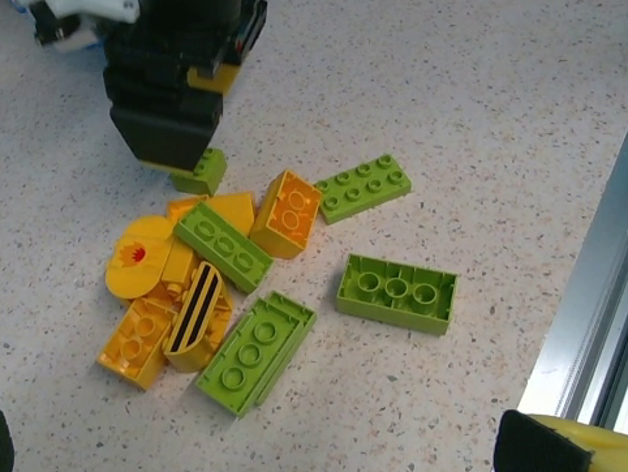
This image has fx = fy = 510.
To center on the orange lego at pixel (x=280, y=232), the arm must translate right.
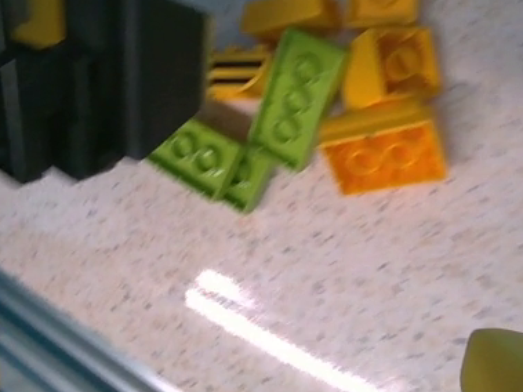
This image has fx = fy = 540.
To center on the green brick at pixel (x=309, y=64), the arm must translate right.
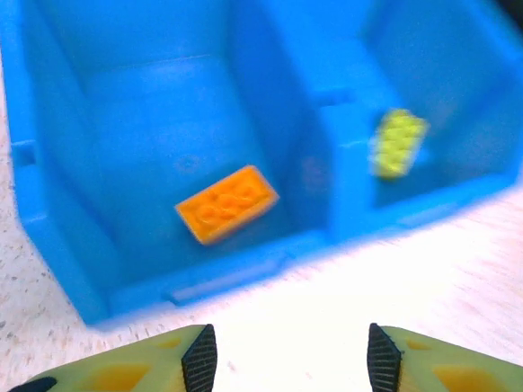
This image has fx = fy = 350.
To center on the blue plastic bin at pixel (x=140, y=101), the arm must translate left.
